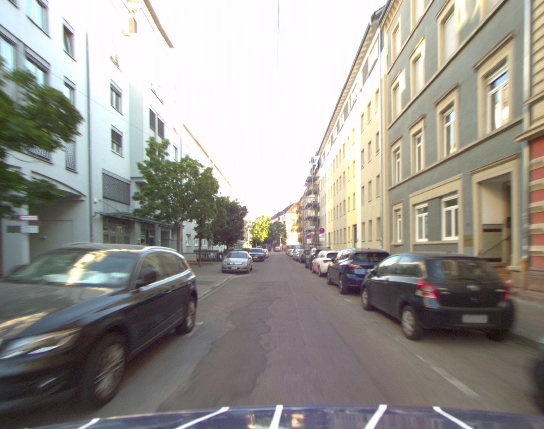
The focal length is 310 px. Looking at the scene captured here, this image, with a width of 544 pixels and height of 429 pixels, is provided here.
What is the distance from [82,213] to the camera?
16878 mm

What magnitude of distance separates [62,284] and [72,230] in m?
14.4

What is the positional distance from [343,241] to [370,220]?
28.4ft

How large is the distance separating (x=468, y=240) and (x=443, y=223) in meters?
2.05

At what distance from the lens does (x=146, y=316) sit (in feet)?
12.8

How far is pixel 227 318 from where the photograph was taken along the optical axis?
7307mm

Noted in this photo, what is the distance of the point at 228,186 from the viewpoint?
66123 millimetres

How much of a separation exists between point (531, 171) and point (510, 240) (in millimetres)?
2775

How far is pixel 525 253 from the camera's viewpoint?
25.5 feet

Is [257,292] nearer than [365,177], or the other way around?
[257,292]

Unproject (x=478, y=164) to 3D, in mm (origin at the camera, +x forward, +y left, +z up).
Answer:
(9960, -6667, 1563)

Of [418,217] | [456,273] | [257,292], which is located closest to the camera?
[456,273]

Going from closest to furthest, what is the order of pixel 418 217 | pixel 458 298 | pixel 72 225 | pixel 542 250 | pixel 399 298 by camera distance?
1. pixel 458 298
2. pixel 399 298
3. pixel 542 250
4. pixel 418 217
5. pixel 72 225

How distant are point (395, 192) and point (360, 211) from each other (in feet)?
22.5

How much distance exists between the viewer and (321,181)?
4671 centimetres

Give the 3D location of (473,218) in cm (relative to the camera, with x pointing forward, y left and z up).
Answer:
(1004, -671, -17)

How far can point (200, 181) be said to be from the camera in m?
18.2

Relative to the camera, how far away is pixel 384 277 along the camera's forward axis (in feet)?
20.7

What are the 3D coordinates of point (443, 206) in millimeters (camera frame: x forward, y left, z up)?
(12392, -6980, 309)

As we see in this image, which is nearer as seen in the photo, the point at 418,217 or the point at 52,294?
the point at 52,294

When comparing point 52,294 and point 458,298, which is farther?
point 458,298

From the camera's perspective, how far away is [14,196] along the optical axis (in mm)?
6947

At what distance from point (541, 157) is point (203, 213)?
16784 millimetres
